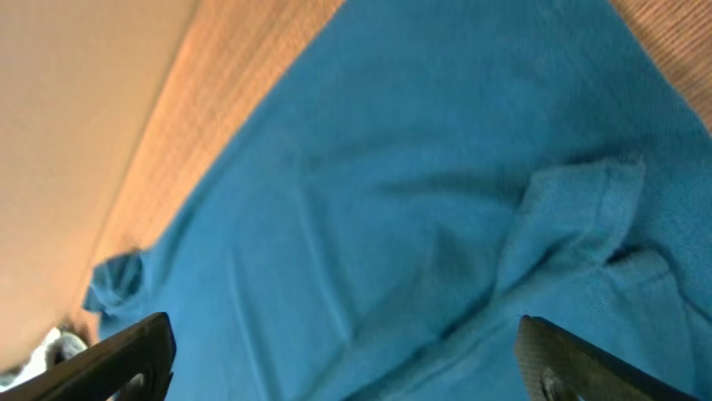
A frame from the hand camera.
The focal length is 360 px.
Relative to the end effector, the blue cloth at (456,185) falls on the right.
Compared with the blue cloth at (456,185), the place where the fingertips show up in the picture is lower.
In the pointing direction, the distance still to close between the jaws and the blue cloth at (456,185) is 11.2 cm.
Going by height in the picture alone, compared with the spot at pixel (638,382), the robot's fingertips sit higher.
